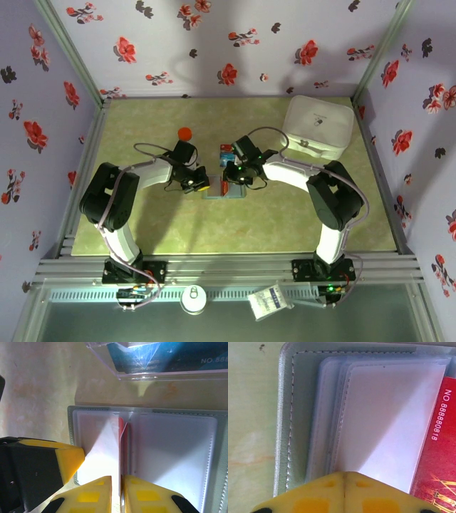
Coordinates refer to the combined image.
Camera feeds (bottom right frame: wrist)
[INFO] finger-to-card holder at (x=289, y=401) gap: 3.7 cm.
